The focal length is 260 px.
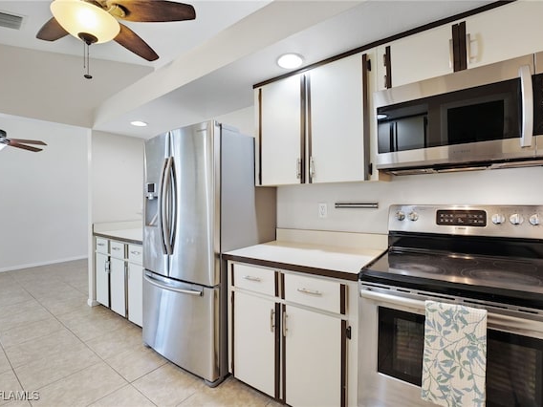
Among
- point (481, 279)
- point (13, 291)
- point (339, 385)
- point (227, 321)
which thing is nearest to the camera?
point (481, 279)

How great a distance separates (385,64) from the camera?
1492mm

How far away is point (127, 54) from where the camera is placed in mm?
3453

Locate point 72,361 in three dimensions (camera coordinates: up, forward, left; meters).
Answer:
(-1.27, 2.16, 1.59)

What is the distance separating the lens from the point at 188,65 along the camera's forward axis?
2.04m

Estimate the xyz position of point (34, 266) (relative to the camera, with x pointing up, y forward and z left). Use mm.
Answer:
(-1192, 5178, 4504)

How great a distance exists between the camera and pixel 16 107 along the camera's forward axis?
9.60 feet

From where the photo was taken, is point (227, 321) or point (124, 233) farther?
point (124, 233)

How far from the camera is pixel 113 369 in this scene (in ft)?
6.73

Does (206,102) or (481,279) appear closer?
(481,279)

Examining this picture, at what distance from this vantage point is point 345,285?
1.32m

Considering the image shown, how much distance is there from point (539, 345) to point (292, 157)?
1.50m

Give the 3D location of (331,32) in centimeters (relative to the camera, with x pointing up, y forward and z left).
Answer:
(93, 142, -33)

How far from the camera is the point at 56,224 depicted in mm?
5513

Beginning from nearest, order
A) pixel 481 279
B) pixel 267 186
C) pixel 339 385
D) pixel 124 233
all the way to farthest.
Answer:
1. pixel 481 279
2. pixel 339 385
3. pixel 267 186
4. pixel 124 233

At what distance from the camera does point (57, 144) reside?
5.47 m

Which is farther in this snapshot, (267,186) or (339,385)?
(267,186)

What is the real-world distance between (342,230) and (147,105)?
2150 mm

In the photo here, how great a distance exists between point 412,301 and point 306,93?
4.57 feet

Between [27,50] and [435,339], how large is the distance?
15.3ft

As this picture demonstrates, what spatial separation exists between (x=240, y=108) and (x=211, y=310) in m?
1.92

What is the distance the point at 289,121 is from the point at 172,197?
1023 millimetres

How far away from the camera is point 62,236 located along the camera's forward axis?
560 centimetres
